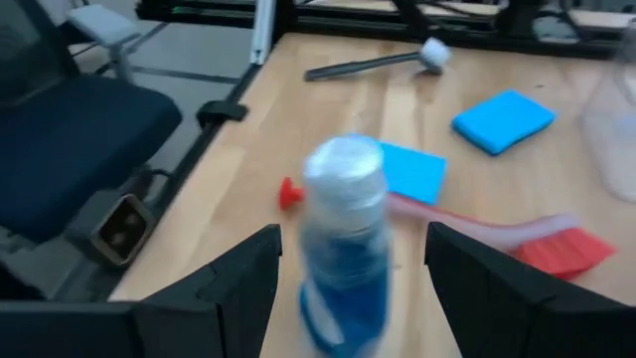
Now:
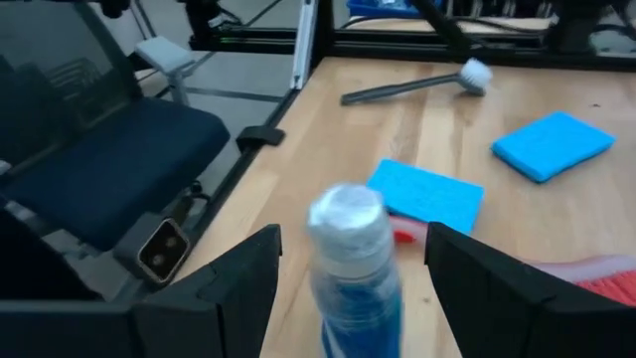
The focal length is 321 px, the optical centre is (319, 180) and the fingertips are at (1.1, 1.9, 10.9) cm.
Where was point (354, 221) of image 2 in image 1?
[356, 169]
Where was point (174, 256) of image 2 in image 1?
[135, 234]
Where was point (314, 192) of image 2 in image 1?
[284, 166]
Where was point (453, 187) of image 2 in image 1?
[419, 159]
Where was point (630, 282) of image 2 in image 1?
[574, 238]
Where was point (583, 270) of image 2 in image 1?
[535, 230]
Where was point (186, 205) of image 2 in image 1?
[145, 181]
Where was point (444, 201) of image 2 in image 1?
[412, 173]
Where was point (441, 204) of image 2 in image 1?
[409, 175]
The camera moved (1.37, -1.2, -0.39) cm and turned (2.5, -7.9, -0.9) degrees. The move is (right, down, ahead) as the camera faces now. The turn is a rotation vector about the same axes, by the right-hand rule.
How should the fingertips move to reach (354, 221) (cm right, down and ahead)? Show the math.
Match in image 1: (356, 169)
Lens distortion: small
Without the rotation = (356, 169) rotated by (-2.5, 7.9, 0.9) degrees = (402, 184)
Disparity in x = 402 - 354 = 48 px
Pixels from centre = 402 - 319 = 83 px
Depth = (focal length * move right - pixels from centre * move ahead) / disparity = (321 * 1.37 - 83 * (-0.39)) / 48 = (439.77 - (-32.37)) / 48 = 472.14 / 48 = 9.8 cm
Right of the camera = (x - centre x) * depth / focal length = (354 - 319) * 9.8 / 321 = 1.1 cm
Down from the camera = (y - centre y) * depth / focal length = (221 - 180) * 9.8 / 321 = 1.3 cm
Offset = (right, down, depth) - fingertips = (1.1, 1.3, 9.8) - (1.1, 1.9, 10.9) = (0.0, -0.6, -1.1) cm
Would the fingertips close on that exact spot? yes
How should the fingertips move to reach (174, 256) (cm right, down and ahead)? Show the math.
Match in image 1: (135, 234)
Lens distortion: small
Without the rotation = (135, 234) rotated by (-2.5, 7.9, 0.9) degrees = (188, 242)
Disparity in x = 188 - 174 = 14 px
Pixels from centre = 188 - 319 = -131 px
Depth = (focal length * move right - pixels from centre * move ahead) / disparity = (321 * 1.37 - (-131) * (-0.39)) / 14 = (439.77 - 51.09) / 14 = 388.68 / 14 = 27.8 cm
Right of the camera = (x - centre x) * depth / focal length = (174 - 319) * 27.8 / 321 = -12.6 cm
Down from the camera = (y - centre y) * depth / focal length = (256 - 180) * 27.8 / 321 = 6.6 cm
Offset = (right, down, depth) - fingertips = (-12.6, 6.6, 27.8) - (1.1, 1.9, 10.9) = (-13.7, 4.7, 16.9) cm
Would the fingertips close on that exact spot? no
